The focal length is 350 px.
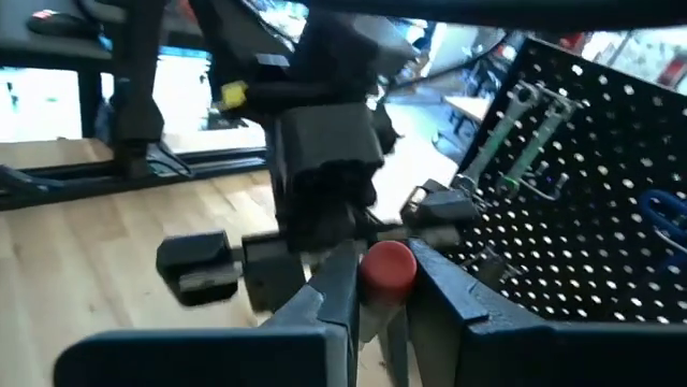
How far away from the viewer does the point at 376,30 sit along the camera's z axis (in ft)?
0.66

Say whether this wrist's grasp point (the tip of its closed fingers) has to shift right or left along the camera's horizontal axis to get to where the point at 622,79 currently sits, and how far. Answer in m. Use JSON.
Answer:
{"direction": "right", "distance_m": 0.250}

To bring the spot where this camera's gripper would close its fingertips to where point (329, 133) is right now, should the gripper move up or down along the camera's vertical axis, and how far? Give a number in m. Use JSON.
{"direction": "up", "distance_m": 0.049}

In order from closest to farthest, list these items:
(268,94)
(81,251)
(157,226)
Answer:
(268,94)
(81,251)
(157,226)

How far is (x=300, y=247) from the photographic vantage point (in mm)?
193

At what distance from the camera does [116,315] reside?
42.6cm

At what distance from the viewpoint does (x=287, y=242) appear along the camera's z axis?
7.59 inches

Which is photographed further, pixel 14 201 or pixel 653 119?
pixel 14 201

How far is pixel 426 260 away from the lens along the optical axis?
87 millimetres

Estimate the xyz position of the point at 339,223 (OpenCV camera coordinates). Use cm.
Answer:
(-0.6, 1.6, 20.0)

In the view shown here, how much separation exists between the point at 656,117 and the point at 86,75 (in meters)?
1.07

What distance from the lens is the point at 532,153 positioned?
0.36 m

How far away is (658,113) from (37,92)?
282.7cm

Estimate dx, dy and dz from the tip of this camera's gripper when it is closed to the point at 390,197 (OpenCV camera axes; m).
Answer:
(0.090, -0.013, 0.770)

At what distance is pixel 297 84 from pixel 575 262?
37.3 centimetres

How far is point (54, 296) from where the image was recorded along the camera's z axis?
42.1 centimetres

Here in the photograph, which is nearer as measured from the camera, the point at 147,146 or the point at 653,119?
the point at 653,119

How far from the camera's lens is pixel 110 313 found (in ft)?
1.39

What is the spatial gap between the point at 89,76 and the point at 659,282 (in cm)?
112.7

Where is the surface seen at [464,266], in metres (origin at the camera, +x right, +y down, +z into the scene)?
(0.162, 0.101, 0.495)

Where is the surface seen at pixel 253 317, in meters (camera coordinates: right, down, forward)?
(-0.134, 0.169, 0.481)

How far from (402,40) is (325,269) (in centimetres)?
17.6

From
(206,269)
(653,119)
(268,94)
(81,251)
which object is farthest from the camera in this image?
(81,251)

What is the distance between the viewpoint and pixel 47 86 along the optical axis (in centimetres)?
211.6

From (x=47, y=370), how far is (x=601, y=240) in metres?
0.60

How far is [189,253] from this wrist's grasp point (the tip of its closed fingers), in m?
0.11

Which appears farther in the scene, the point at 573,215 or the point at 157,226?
the point at 157,226
